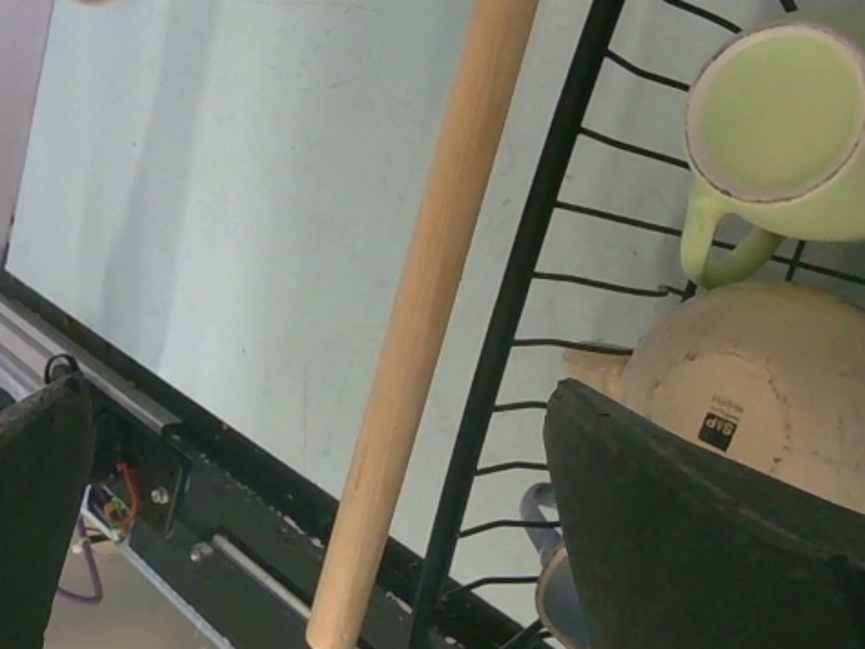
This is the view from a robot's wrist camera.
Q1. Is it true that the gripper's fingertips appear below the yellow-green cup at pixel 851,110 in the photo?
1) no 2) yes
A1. 2

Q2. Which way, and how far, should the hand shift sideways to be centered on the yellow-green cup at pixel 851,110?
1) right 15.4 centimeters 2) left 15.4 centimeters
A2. 1

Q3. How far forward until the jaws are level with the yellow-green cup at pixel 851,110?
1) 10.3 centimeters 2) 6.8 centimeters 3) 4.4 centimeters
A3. 1

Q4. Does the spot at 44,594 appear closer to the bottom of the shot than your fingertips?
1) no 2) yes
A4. 2

